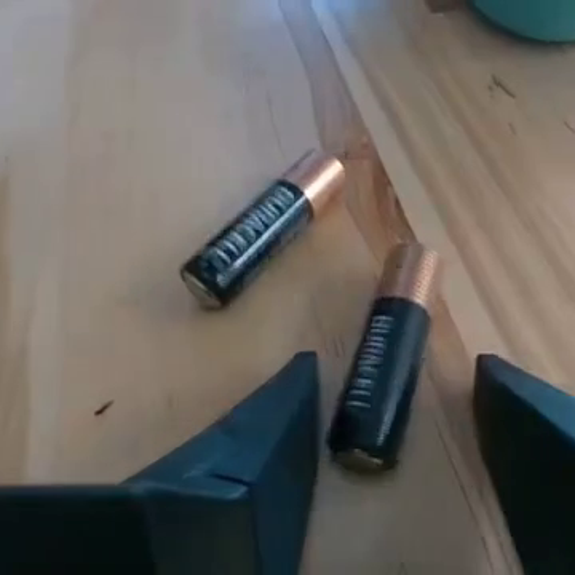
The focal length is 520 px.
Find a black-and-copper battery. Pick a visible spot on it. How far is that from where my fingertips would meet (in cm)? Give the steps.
Where the fingertips would meet: at (405, 376), depth ≈ 10.9 cm
Black-and-copper battery: at (226, 264), depth ≈ 10.8 cm
Ahead = object depth - fingertip depth = 10.8 - 10.9 = -0.1 cm
Right of the fingertips ≈ -3.7 cm
Down from the fingertips ≈ -2.3 cm
Straight-line distance = √(ahead² + right² + down²) = √((-0.1)² + (-3.7)² + (-2.3)²) = 4.4 cm
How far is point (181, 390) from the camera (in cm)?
10.1
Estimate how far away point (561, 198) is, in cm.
13.5
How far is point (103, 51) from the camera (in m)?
0.16
